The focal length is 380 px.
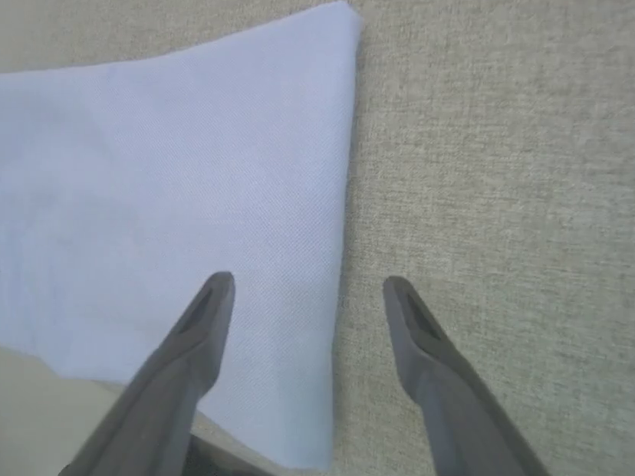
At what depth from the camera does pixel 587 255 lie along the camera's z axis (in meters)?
0.105

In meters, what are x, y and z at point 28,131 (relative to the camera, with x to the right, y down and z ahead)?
(-0.159, -0.059, 0.196)

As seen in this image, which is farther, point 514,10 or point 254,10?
point 254,10

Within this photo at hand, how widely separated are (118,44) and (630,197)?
0.243 metres

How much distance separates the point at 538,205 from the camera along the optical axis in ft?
0.364

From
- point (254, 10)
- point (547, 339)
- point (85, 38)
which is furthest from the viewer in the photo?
point (85, 38)

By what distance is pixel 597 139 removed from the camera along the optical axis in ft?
0.349

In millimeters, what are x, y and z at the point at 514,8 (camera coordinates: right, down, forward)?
(61, -71, 120)

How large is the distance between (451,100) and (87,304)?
196mm

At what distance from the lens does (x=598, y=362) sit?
102 mm

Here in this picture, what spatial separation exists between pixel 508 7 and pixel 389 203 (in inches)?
2.78

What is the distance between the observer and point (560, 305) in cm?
10.7

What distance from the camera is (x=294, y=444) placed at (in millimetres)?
140

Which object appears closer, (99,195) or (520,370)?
(520,370)

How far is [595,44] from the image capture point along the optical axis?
0.109 meters

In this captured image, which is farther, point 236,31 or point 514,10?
point 236,31

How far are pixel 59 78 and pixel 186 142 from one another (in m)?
0.085

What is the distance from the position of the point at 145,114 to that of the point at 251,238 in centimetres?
8.3

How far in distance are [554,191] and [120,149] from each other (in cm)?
18.2

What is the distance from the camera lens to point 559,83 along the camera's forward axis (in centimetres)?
11.2

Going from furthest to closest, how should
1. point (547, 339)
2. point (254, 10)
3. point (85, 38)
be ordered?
point (85, 38), point (254, 10), point (547, 339)

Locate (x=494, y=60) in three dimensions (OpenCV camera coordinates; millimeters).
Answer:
(55, -55, 120)

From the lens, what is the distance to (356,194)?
0.135 m
